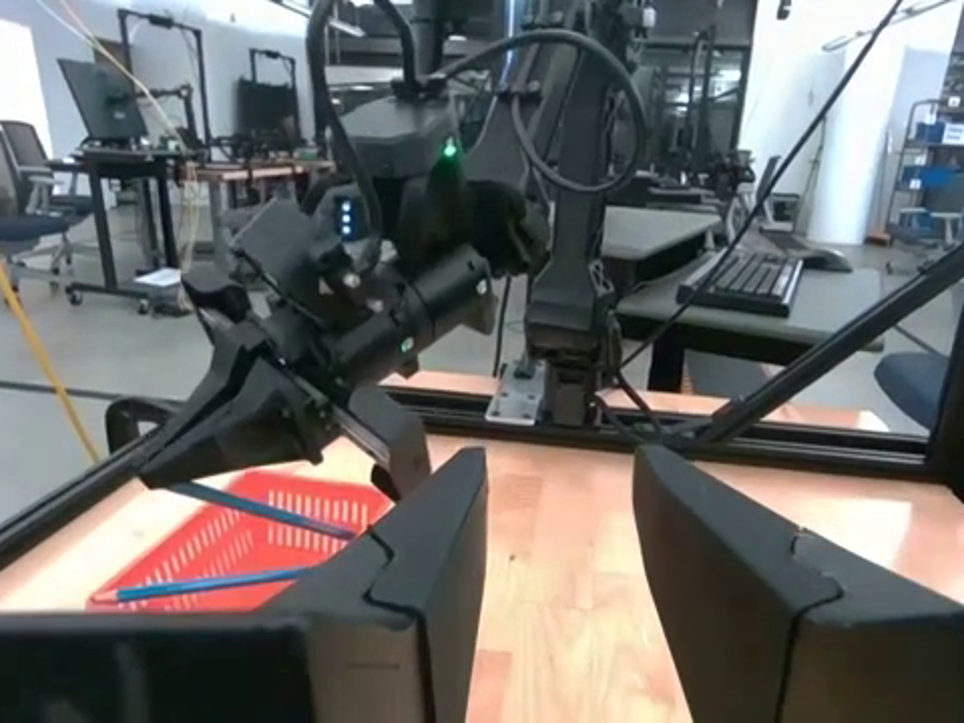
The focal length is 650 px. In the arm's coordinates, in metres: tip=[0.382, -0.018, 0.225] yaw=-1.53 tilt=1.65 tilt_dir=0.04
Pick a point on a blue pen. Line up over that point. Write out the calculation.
Blue pen: at (209, 583)
Where the gripper would land: below the picture
Error right in the picture ≈ -0.175 m
Error up in the picture ≈ 0.229 m
Picture right, in the arm's axes = (cos(yaw), sin(yaw)) = (cos(-1.53), sin(-1.53)) = (0.041, -0.999)
Picture up, in the arm's axes = (-sin(yaw), cos(yaw)) = (0.999, 0.041)
Move = error right × picture right + error up × picture up = -0.175 × (0.041, -0.999) + 0.229 × (0.999, 0.041) = (0.222, 0.184) m
Goal = tip + move = (0.382, -0.018) + (0.222, 0.184) = (0.604, 0.166) m
Length of the move = √(0.222² + 0.184²) = 0.288 m
Lined up before the move (within 0.02 m)? 0.288 ≥ 0.02, so no
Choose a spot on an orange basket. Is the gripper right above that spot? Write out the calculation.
Orange basket: at (227, 543)
Where the gripper would land: below the picture
Error right in the picture ≈ -0.190 m
Error up in the picture ≈ 0.291 m
Picture right, in the arm's axes = (cos(yaw), sin(yaw)) = (cos(-1.53), sin(-1.53)) = (0.041, -0.999)
Picture up, in the arm's axes = (-sin(yaw), cos(yaw)) = (0.999, 0.041)
Move = error right × picture right + error up × picture up = -0.190 × (0.041, -0.999) + 0.291 × (0.999, 0.041) = (0.283, 0.202) m
Goal = tip + move = (0.382, -0.018) + (0.283, 0.202) = (0.665, 0.184) m
Length of the move = √(0.283² + 0.202²) = 0.348 m
Lined up (within 0.02 m)? 0.348 ≥ 0.02, so no
